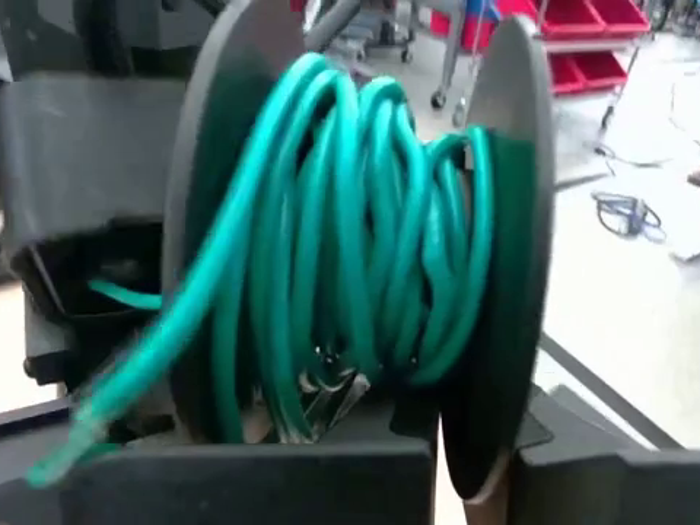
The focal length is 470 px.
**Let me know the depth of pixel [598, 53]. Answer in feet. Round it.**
10

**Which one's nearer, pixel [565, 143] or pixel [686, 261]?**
pixel [686, 261]

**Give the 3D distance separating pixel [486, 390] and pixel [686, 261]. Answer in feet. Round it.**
8

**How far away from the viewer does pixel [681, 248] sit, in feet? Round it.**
7

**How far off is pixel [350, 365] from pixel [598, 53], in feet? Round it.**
12

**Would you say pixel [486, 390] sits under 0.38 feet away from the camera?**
Yep.

